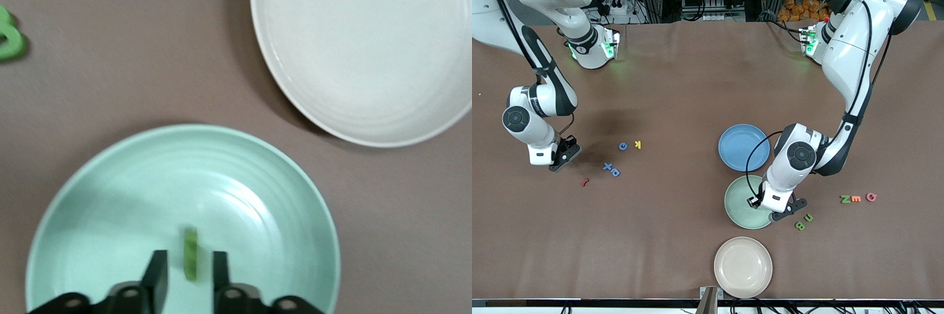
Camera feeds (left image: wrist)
According to the wrist camera, the green plate seen at <108, 196> sits relative to the claw's center line at 0.034 meters up.
In the pointing direction, the distance still to close between the jaws and the green plate seen at <108, 196> is 0.043 meters.
The thin green letter seen at <189, 252> lies ahead of the gripper tips, along the gripper axis, by 0.049 meters.
Laterally, the thin green letter seen at <189, 252> lies away from the gripper tips by 0.003 meters to the left.
Compared with the jaws, the green plate seen at <108, 196> is off to the left.
